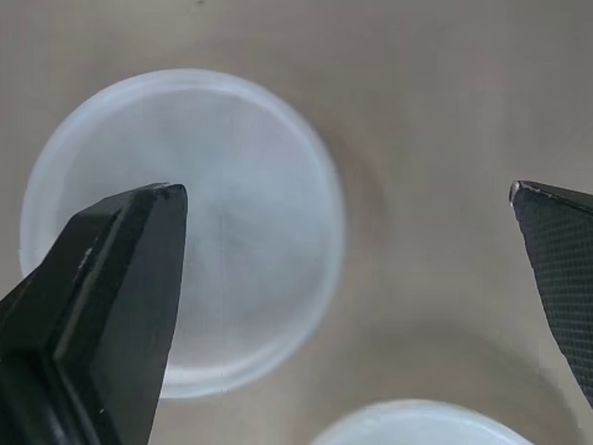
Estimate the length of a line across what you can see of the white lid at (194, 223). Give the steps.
Actual size ≈ 6.9 cm
Endpoints: (72, 114), (312, 329)
Size in pixels = √((312 − 72)² + (329 − 114)²) = 322 px
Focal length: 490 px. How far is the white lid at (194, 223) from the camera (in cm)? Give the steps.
Distance = focal length × actual size / size in pixels = 490 × 6.9 / 322 = 10.5 cm
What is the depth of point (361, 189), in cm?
10.3
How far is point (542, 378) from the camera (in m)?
0.09
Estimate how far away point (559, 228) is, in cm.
8.2
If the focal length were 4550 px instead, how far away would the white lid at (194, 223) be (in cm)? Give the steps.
Distance = focal length × actual size / size in pixels = 4550 × 6.9 / 322 = 97.5 cm
